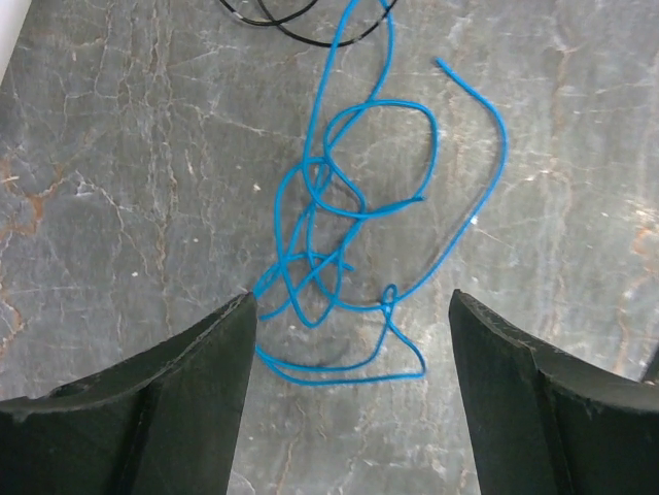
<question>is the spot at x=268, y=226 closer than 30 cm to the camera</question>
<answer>yes</answer>
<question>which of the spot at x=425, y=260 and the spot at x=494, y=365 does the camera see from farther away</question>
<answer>spot at x=425, y=260</answer>
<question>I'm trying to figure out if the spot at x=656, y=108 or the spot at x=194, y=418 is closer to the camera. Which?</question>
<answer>spot at x=194, y=418</answer>
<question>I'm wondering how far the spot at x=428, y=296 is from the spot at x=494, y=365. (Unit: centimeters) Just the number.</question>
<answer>10.5</answer>
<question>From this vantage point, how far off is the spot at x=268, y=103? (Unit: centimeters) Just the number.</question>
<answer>18.3</answer>
